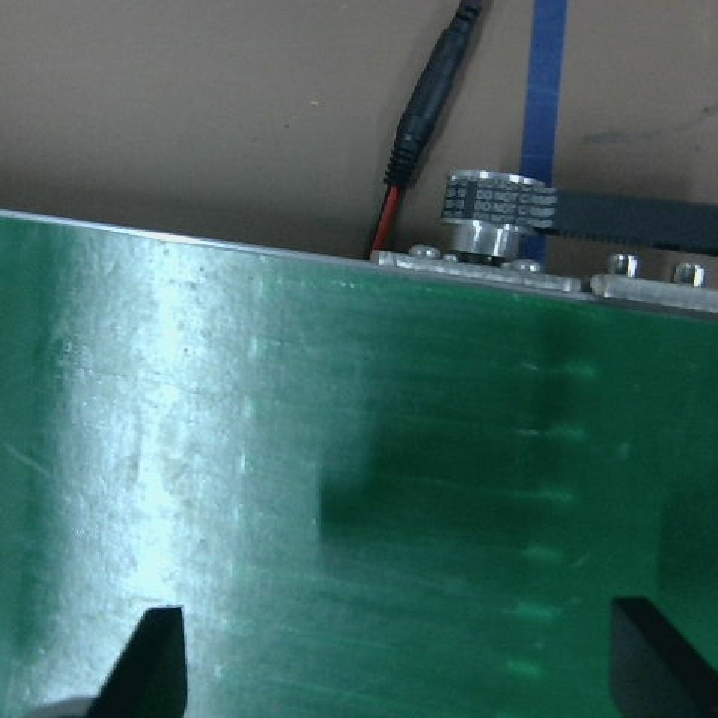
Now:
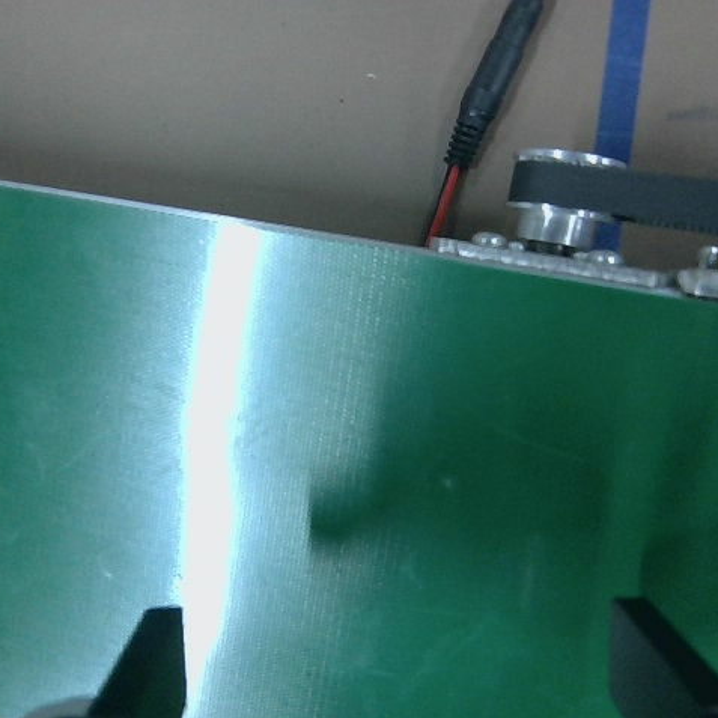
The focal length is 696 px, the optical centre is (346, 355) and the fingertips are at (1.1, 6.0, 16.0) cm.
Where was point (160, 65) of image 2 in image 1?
[111, 93]
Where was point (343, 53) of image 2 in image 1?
[288, 82]
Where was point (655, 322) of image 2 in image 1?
[573, 323]
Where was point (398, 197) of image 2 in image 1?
[341, 216]
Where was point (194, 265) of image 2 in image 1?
[156, 283]
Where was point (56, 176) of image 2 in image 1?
[14, 199]
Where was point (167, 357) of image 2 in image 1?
[133, 370]
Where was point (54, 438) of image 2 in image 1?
[19, 448]
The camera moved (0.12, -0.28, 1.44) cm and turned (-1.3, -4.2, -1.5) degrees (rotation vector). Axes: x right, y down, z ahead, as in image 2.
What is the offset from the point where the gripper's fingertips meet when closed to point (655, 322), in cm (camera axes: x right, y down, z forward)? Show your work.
Same point in image 1: (573, 323)
Lens distortion: small
Without the rotation = (573, 323) rotated by (1.3, 4.2, 1.5) degrees = (632, 313)
Parallax in x = 632 - 655 = -23 px
Pixels from centre = 632 - 346 = 286 px
Depth = (focal length * move right - pixels from centre * move ahead) / parallax = (696 * 0.12 - 286 * 1.44) / (-23) = (83.52 - 411.84) / (-23) = -328.32 / (-23) = 14.3 cm
Right of the camera = (x - centre x) * depth / focal length = (655 - 346) * 14.3 / 696 = 6.3 cm
Down from the camera = (y - centre y) * depth / focal length = (322 - 355) * 14.3 / 696 = -0.7 cm
From the fingertips = (right, down, depth) - fingertips = (6.3, -0.7, 14.3) - (1.1, 6.0, 16.0) = (5.2, -6.7, -1.7) cm
Between the fingers? no
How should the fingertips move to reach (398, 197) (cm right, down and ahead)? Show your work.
Same point in image 1: (341, 216)
Lens distortion: small
Without the rotation = (341, 216) rotated by (1.3, 4.2, 1.5) degrees = (396, 200)
Parallax in y = 200 - 197 = 3 px, too small to triangulate
Depth: about 22.0 cm
Right of the camera = (x - centre x) * depth / focal length = (398 - 346) * 22.0 / 696 = 1.6 cm
Down from the camera = (y - centre y) * depth / focal length = (197 - 355) * 22.0 / 696 = -5.0 cm
From the fingertips = (right, down, depth) - fingertips = (1.6, -5.0, 22.0) - (1.1, 6.0, 16.0) = (0.5, -11.0, 6.0) cm
Between the fingers? no
